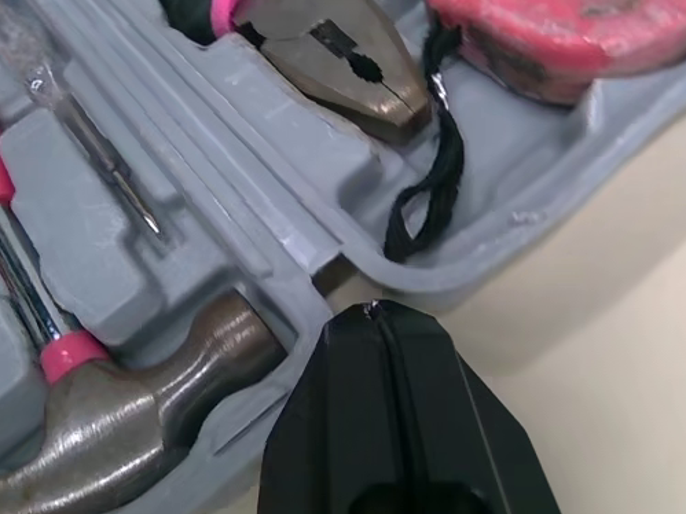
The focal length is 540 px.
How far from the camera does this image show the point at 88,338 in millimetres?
105

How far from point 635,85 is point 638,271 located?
38 mm

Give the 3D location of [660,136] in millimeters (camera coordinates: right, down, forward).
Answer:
(62, -24, 108)

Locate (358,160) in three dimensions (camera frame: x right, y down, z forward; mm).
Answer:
(3, -19, 108)

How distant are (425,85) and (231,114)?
0.043 meters

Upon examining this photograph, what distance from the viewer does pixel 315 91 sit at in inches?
4.71

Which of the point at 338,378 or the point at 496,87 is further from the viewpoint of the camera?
the point at 496,87

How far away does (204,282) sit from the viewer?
10.8cm

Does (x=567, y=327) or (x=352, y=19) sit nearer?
(x=567, y=327)

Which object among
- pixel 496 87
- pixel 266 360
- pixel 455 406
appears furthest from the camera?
pixel 496 87

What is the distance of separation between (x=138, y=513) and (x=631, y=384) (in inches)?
3.52

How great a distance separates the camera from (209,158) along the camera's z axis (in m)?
0.114

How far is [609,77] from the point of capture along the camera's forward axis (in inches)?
4.29

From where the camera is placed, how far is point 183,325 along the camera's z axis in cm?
11.0

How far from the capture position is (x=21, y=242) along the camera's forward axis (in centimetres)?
11.6

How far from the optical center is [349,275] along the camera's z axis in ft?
0.341

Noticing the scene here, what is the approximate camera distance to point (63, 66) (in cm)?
13.8

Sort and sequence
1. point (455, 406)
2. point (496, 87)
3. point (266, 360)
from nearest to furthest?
point (455, 406), point (266, 360), point (496, 87)

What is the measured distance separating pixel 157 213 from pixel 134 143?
0.019 metres

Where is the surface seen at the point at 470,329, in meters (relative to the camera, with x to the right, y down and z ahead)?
(0.024, 0.013, 0.101)

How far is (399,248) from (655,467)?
0.186ft

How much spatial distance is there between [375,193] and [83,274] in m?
0.063

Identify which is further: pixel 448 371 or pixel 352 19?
pixel 352 19
